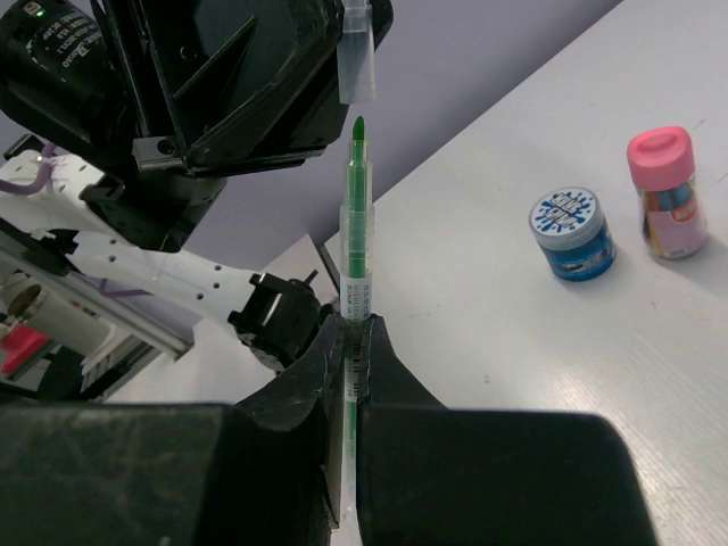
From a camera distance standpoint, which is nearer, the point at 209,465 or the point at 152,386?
the point at 209,465

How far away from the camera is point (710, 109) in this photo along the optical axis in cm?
47.4

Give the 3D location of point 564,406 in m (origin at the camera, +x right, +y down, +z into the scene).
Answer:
(0.161, 0.115, 0.374)

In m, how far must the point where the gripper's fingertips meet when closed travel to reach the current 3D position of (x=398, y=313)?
0.403

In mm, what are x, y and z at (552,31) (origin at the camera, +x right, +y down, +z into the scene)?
(299, -399, 740)

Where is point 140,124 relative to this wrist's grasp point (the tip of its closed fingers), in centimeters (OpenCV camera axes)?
(-9.3, -8.0, 3.8)

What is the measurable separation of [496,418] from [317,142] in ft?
0.516

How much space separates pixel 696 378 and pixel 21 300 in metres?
1.110

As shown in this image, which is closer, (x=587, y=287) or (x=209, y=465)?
(x=209, y=465)

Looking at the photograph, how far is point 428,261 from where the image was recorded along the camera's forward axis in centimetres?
57.6

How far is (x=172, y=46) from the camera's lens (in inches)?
6.22

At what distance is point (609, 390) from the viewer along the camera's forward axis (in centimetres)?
36.2

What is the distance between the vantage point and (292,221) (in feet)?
2.486

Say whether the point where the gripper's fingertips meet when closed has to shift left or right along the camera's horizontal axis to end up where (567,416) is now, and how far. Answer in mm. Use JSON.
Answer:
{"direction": "right", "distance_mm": 20}

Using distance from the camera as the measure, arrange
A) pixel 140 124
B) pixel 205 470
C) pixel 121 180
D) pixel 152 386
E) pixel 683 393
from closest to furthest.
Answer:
pixel 205 470 → pixel 140 124 → pixel 121 180 → pixel 683 393 → pixel 152 386

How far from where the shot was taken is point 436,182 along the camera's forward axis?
67.0 cm

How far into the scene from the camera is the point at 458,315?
0.495 metres

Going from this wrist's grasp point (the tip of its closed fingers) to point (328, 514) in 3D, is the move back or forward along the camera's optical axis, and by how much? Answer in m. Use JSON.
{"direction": "back", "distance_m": 0.075}

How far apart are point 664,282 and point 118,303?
734mm

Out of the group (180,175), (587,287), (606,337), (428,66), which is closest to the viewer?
(180,175)

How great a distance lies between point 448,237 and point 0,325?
121.5 cm

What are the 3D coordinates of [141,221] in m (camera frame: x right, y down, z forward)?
(-0.147, -0.031, 0.281)

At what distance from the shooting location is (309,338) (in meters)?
0.474

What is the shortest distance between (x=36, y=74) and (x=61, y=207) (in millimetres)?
169

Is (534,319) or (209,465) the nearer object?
(209,465)

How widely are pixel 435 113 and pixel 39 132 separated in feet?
2.006

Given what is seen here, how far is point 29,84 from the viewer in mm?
215
